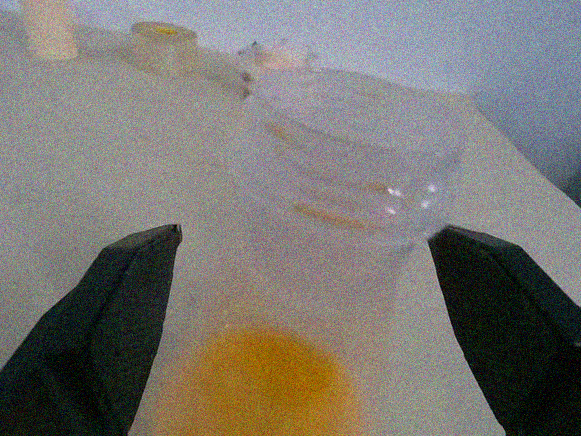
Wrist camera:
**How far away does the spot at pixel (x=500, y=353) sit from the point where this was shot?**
7.0 cm

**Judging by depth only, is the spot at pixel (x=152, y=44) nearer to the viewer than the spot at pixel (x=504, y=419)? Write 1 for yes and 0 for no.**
0

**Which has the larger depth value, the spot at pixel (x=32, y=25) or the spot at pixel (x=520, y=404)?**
The spot at pixel (x=32, y=25)

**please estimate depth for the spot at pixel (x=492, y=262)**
7.3 cm

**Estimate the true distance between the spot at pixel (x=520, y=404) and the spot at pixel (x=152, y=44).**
54.3 cm

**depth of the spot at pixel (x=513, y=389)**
6.7 cm

